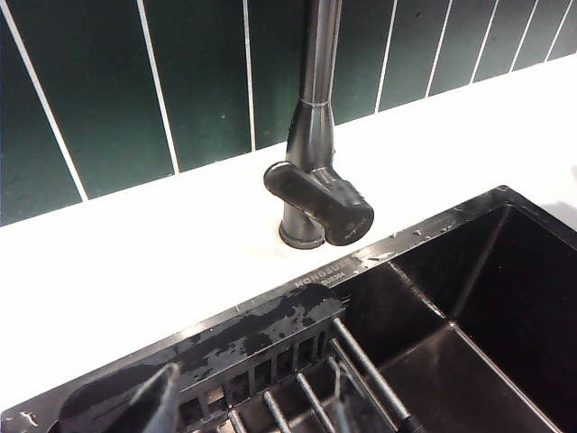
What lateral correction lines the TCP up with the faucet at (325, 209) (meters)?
right 0.028
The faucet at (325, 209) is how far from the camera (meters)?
0.278
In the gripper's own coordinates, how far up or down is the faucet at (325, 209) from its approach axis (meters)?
down 0.051
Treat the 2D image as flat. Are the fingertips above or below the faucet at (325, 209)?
below
